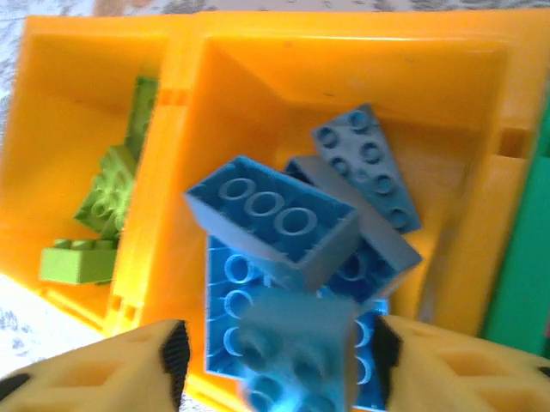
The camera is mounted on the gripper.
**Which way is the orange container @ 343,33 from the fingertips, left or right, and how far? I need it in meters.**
right: 0.020m

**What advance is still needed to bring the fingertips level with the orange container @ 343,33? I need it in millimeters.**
50mm

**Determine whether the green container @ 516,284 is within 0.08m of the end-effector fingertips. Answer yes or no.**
yes

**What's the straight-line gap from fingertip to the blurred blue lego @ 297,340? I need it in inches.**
0.2in

